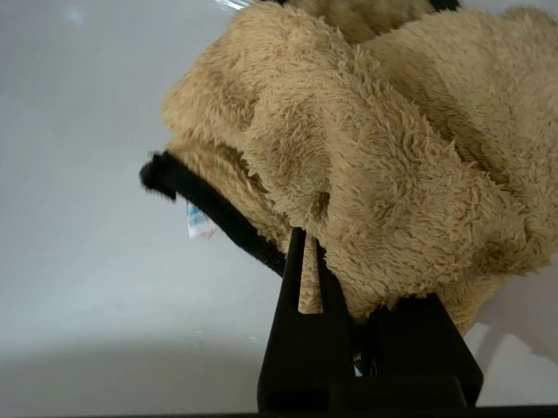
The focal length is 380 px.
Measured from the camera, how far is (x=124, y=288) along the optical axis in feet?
0.555

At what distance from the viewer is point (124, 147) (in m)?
0.155

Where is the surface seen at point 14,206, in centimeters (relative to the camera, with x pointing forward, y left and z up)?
(16.4, 10.8, 0.1)

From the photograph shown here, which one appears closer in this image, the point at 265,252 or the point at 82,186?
the point at 265,252

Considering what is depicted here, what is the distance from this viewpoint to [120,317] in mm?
171

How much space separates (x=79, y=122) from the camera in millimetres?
153

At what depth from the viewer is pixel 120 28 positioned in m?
0.140

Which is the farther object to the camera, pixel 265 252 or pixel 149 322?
pixel 149 322

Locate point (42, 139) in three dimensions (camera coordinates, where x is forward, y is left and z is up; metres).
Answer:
(0.155, 0.092, 0.027)

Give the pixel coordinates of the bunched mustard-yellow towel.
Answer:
(393, 151)

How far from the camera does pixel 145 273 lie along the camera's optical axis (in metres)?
0.166

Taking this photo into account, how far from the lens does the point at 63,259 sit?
0.171 metres

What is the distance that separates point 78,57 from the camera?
0.472 feet

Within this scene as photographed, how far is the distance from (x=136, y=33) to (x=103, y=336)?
124 mm

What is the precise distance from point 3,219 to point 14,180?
1.9cm

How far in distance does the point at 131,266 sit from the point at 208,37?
3.90 inches

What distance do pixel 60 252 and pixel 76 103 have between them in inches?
2.56
